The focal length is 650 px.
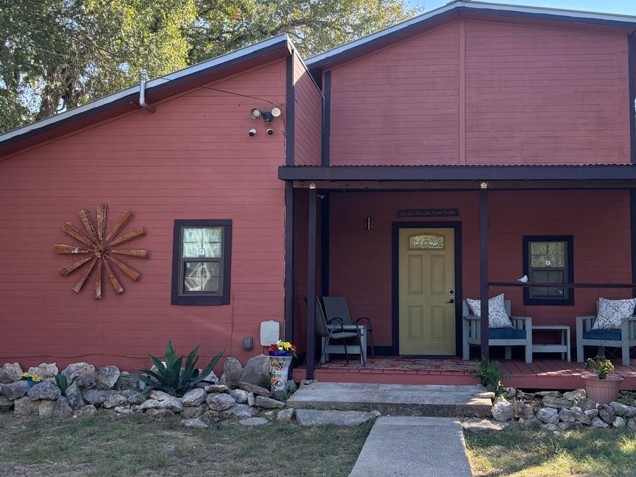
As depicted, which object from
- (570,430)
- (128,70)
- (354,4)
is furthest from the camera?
(354,4)

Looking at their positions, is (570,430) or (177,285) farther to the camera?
(177,285)

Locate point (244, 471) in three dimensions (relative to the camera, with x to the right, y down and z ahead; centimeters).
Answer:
(-55, 179, 510)

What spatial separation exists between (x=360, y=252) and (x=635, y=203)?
4148 mm

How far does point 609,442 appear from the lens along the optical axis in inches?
223

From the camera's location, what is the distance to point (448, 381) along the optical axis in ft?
24.6

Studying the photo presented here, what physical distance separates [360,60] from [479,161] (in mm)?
2371

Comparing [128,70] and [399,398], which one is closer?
[399,398]

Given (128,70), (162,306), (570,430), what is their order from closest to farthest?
1. (570,430)
2. (162,306)
3. (128,70)

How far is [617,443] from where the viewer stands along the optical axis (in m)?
5.62

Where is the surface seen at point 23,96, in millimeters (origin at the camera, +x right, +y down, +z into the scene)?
(-6048, -2948, 14011)

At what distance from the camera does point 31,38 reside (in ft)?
36.1

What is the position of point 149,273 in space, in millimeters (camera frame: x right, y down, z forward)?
(-2073, 426, 8304)

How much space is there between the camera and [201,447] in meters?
5.85

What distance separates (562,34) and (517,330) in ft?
14.5

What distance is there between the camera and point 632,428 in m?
6.17

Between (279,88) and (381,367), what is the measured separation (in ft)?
12.1

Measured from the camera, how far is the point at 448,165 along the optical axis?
765 cm

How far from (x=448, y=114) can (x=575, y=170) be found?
2607mm

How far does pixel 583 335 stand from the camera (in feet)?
28.1

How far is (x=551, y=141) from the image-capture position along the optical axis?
9131mm

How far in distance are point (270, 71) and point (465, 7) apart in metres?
3.17
